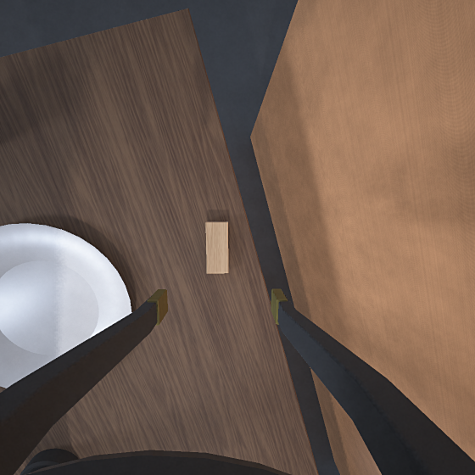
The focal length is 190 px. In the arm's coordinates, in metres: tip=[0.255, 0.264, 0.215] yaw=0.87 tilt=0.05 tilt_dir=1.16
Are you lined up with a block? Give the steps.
Block: at (217, 247)
Where the gripper would land: (222, 255)
Offset right in the image ≈ -0.007 m
Offset up in the image ≈ 0.013 m
Image right, in the arm's axes = (cos(yaw), sin(yaw)) = (cos(0.87), sin(0.87)) = (0.645, 0.764)
Image up, in the arm's axes = (-sin(yaw), cos(yaw)) = (-0.764, 0.645)
Move = offset right * image right + offset up * image up = -0.007 * (0.645, 0.764) + 0.013 * (-0.764, 0.645) = (-0.014, 0.003) m
Goal = tip + move = (0.255, 0.264) + (-0.014, 0.003) = (0.241, 0.267) m
Length of the move = sqrt((-0.014)^2 + 0.003^2) = 0.014 m
Lined up (within 0.02 m)? 0.014 < 0.02, so yes
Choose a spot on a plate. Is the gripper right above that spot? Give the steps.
Plate: at (52, 296)
Where the gripper would land: (222, 255)
Offset right in the image ≈ -0.259 m
Offset up in the image ≈ -0.063 m
Image right, in the arm's axes = (cos(yaw), sin(yaw)) = (cos(0.87), sin(0.87)) = (0.645, 0.764)
Image up, in the arm's axes = (-sin(yaw), cos(yaw)) = (-0.764, 0.645)
Move = offset right * image right + offset up * image up = -0.259 * (0.645, 0.764) + (-0.063) * (-0.764, 0.645) = (-0.119, -0.239) m
Goal = tip + move = (0.255, 0.264) + (-0.119, -0.239) = (0.136, 0.025) m
Length of the move = sqrt((-0.119)^2 + (-0.239)^2) = 0.267 m
Lined up (within 0.02 m)? 0.267 >= 0.02, so no
